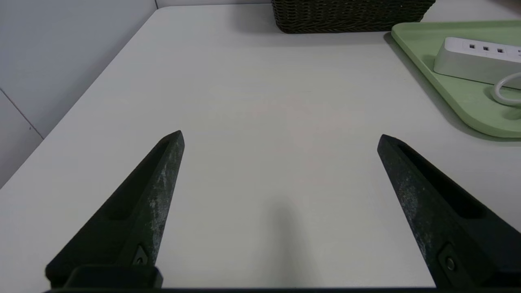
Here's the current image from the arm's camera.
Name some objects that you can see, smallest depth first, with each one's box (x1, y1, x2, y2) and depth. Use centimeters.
- green tray: [392, 20, 521, 138], 28.2 cm
- white power strip: [434, 37, 521, 89], 29.6 cm
- black wicker basket: [271, 0, 436, 33], 40.7 cm

